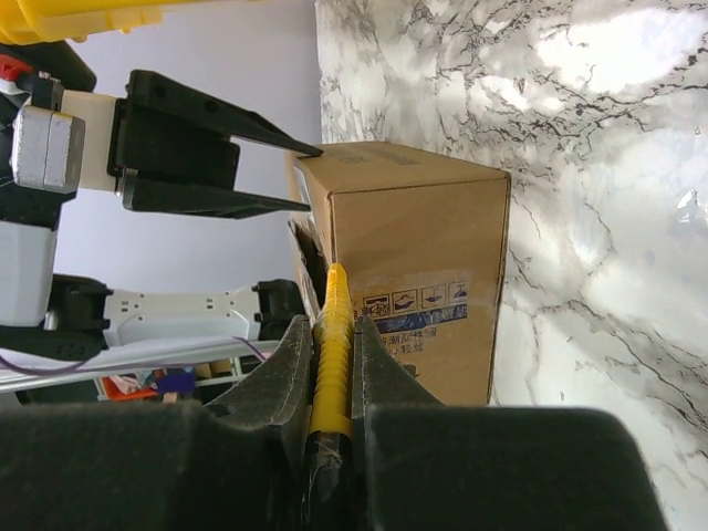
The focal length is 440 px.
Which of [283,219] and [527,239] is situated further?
[283,219]

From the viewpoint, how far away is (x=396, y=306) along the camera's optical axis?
22.3cm

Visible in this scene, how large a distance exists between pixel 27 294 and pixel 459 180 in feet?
1.519

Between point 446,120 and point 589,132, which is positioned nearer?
point 589,132

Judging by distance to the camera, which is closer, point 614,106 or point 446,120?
point 614,106

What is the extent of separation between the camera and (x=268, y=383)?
89 millimetres

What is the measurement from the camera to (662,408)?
144mm

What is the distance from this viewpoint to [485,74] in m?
0.227

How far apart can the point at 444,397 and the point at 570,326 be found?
9.7 centimetres

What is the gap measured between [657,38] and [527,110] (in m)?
0.068

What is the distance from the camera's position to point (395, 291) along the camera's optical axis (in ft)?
0.719

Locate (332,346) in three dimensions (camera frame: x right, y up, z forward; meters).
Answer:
(-0.006, -0.020, 0.111)

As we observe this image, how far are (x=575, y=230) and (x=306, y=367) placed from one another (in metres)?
0.132

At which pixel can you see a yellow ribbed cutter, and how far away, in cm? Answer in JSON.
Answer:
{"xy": [332, 343], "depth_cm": 11.4}

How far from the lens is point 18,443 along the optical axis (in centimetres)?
3.3

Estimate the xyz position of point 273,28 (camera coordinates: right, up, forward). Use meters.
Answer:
(-0.140, 0.402, 0.723)

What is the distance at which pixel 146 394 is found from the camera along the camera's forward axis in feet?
7.946

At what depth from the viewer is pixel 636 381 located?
0.503 feet
